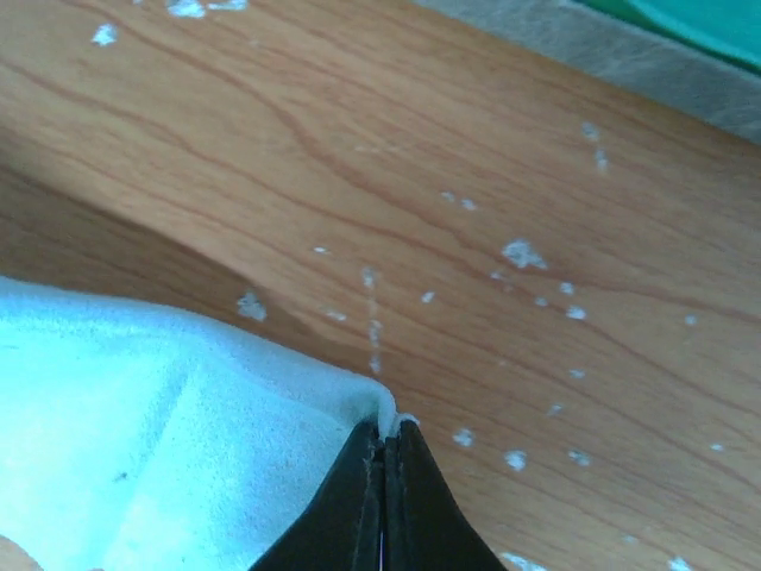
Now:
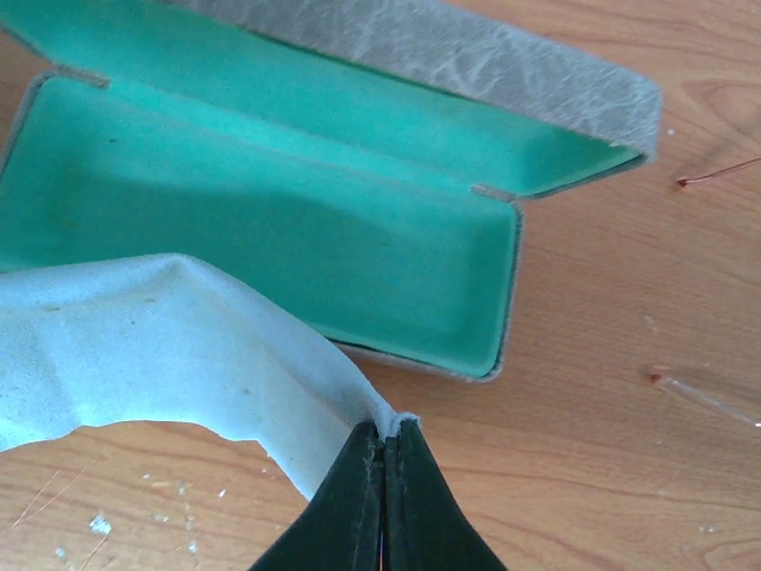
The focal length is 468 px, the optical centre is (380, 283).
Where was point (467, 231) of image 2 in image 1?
out of view
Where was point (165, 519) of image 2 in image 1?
[342, 317]
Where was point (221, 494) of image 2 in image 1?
[426, 298]
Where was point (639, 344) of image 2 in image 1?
out of view
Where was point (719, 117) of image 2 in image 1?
out of view
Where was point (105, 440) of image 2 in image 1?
[264, 184]
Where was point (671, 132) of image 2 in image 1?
out of view
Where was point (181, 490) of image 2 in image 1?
[368, 280]
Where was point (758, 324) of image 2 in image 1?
out of view
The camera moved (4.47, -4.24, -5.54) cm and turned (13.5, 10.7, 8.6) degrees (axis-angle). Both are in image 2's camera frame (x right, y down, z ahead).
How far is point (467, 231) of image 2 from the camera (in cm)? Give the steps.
In image 1: out of view, so can't triangulate
Depth ≈ 17.1 cm
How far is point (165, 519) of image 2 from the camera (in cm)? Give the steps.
In image 1: (342, 317)
Lens distortion: small
With the camera's turn undone = (342, 317) rotated by (-13.5, -10.7, -8.6) degrees = (262, 448)
Disparity in x = 262 − 165 = 97 px
Pixels from centre = 262 − 380 = -118 px
Depth = (focal length × move right − pixels from centre × move ahead) / disparity = (468 × 4.47 − (-118) × (-5.54)) / 97 = (2091.96 − 653.72) / 97 = 1438.24 / 97 = 14.8 cm
